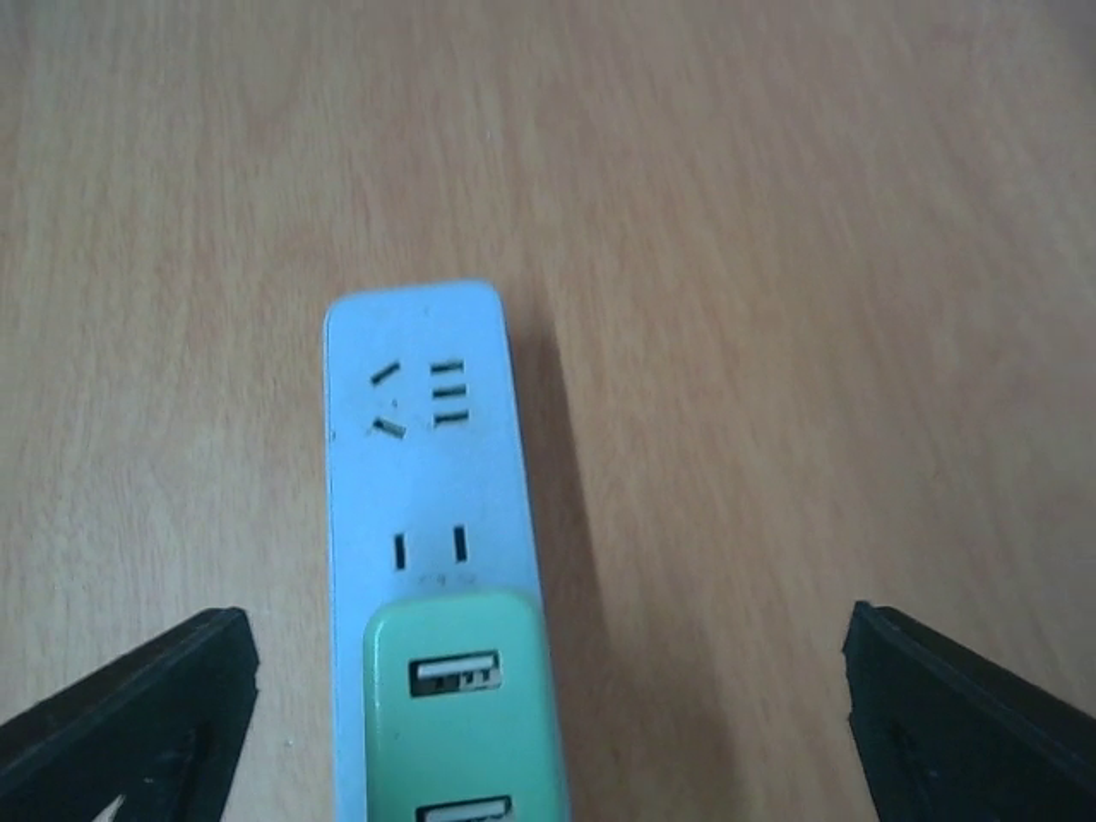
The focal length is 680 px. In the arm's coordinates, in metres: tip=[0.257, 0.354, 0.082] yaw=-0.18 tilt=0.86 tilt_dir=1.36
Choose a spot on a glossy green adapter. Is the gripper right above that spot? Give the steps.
Glossy green adapter: at (459, 685)
Going straight down, the gripper lands at: (547, 644)
Gap right in the image ≈ -0.012 m
Gap up in the image ≈ -0.005 m
Image right, in the arm's axes = (cos(yaw), sin(yaw)) = (cos(-0.18), sin(-0.18)) = (0.984, -0.179)
Image up, in the arm's axes = (-sin(yaw), cos(yaw)) = (0.179, 0.984)
Move = gap right * image right + gap up * image up = -0.012 * (0.984, -0.179) + (-0.005) * (0.179, 0.984) = (-0.013, -0.003) m
Goal = tip + move = (0.257, 0.354) + (-0.013, -0.003) = (0.244, 0.351) m
Length of the move = sqrt((-0.013)^2 + (-0.003)^2) = 0.013 m
Lined up (within 0.02 m)? 0.013 < 0.02, so yes
